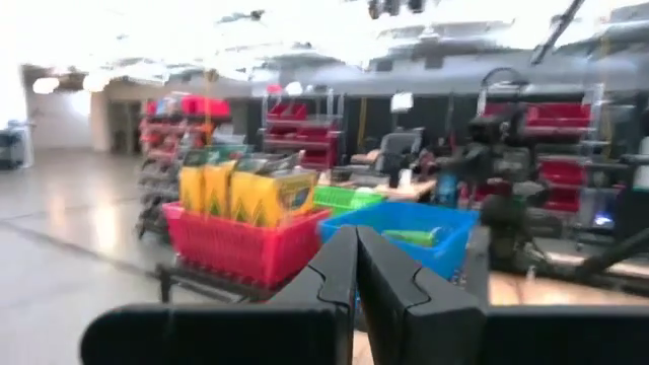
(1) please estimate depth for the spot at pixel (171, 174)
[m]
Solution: 3.02 metres
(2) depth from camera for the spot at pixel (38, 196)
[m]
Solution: 4.74 metres
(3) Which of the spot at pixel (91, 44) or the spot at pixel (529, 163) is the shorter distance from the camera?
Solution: the spot at pixel (529, 163)
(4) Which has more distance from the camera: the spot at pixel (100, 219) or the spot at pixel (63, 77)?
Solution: the spot at pixel (63, 77)
